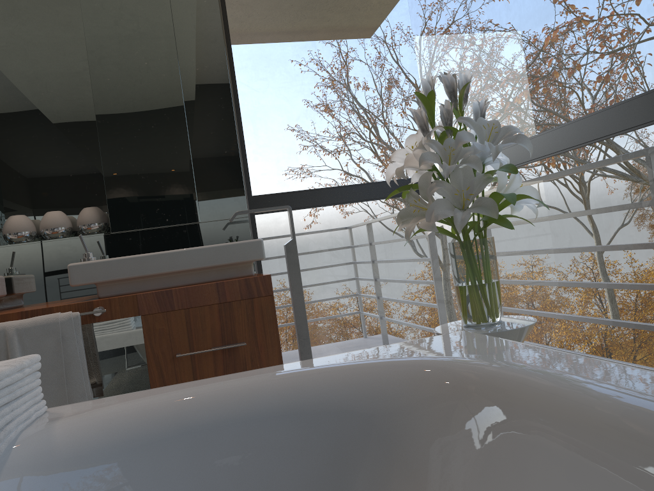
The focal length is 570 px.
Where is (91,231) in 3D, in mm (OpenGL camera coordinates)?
(-1072, 40, -2572)

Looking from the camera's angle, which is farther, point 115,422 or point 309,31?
point 309,31

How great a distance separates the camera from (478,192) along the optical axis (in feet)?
5.25

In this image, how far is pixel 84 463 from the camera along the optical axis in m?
1.08

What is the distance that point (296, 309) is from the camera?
245cm

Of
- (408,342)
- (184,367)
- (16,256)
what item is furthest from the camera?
(16,256)

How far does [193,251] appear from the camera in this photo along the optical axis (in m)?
2.24

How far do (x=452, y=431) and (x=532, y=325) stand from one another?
0.66 metres

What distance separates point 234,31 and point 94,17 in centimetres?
610

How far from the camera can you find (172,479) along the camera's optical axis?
113 cm

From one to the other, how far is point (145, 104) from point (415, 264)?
347 cm

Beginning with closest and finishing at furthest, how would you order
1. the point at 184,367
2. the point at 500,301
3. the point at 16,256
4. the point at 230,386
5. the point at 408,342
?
the point at 230,386 < the point at 408,342 < the point at 500,301 < the point at 184,367 < the point at 16,256

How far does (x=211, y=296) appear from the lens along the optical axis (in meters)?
2.19

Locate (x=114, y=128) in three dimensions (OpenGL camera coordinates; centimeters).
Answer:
(-96, 50, -257)

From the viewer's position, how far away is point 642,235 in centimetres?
327

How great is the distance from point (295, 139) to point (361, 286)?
1517 millimetres

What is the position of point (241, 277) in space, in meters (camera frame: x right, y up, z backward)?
(-0.35, -0.16, -2.35)

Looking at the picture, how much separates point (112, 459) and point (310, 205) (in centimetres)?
184

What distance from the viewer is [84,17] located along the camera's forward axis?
2563 mm

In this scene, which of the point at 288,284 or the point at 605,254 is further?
the point at 288,284

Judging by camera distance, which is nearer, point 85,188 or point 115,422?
point 115,422

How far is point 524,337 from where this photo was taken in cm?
164

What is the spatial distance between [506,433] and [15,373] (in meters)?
0.93
